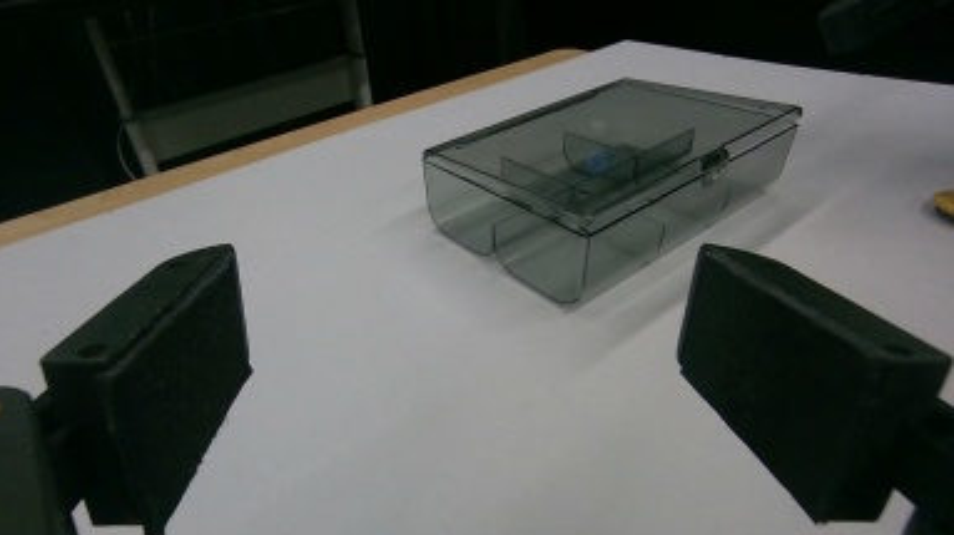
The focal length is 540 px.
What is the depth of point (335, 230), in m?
0.352
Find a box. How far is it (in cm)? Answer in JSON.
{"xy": [551, 160], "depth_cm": 38.0}
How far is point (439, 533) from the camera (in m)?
0.179
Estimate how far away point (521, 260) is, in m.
0.279
